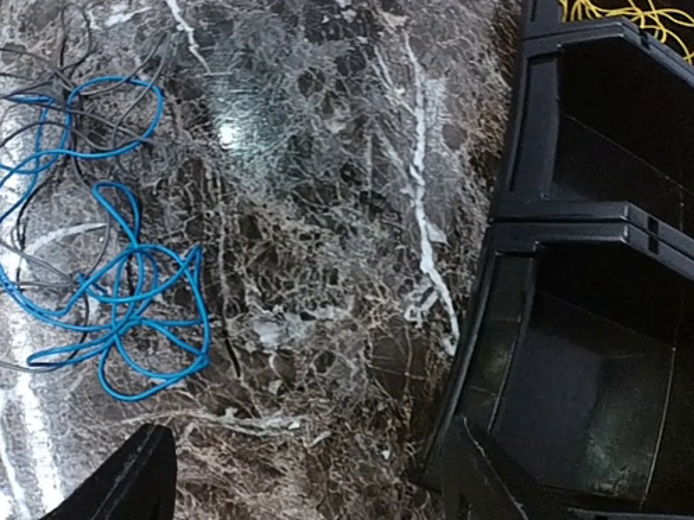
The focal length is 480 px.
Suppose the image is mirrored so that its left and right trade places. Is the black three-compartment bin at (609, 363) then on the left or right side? Left
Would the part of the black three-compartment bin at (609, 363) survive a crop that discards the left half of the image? Yes
